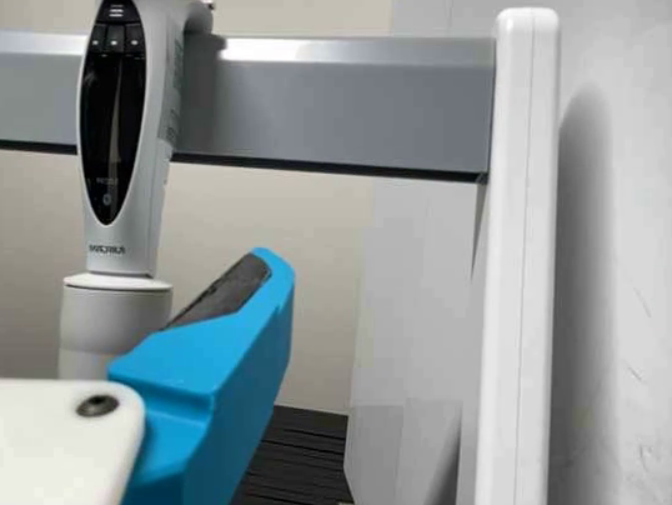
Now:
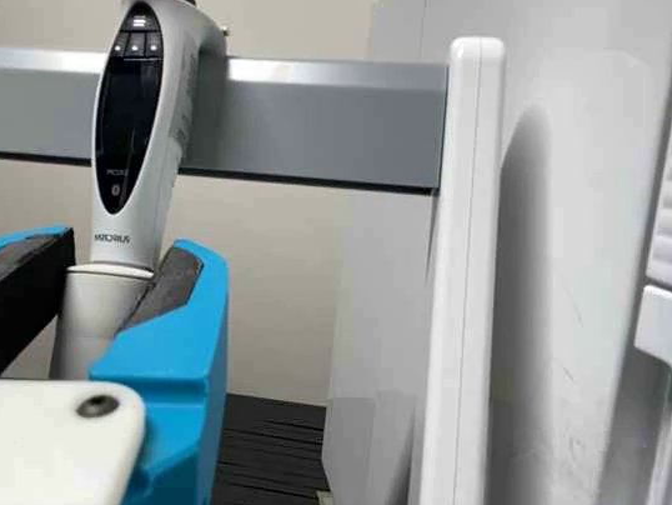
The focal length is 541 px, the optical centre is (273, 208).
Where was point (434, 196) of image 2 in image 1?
[480, 183]
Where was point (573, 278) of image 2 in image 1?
[642, 269]
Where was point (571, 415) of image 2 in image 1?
[641, 422]
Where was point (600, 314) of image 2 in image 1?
out of view
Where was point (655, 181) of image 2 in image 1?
out of view
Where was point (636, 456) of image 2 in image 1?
out of view
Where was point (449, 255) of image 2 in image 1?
[501, 246]
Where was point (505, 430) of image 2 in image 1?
[559, 439]
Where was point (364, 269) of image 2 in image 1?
[388, 270]
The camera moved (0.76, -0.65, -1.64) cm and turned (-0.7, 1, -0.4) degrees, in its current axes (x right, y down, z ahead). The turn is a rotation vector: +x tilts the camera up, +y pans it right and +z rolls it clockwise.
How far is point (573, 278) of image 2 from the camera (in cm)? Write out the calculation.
Same point in image 1: (642, 269)
Lens distortion: too large to triangulate
Depth by eye ≈ 19.0 cm
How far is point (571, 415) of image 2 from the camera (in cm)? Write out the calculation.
Same point in image 1: (641, 422)
Lens distortion: small
Without the rotation = (641, 422) rotated by (0.7, -1, 0.4) degrees = (624, 414)
Shift in x = 624 − 571 = 53 px
Pixels from centre = 624 − 273 = 351 px
Depth = (focal length × move right − pixels from centre × move ahead) / shift = (541 × 0.76 − 351 × (-1.64)) / 53 = (411.16 − (-575.64)) / 53 = 986.8 / 53 = 18.6 cm
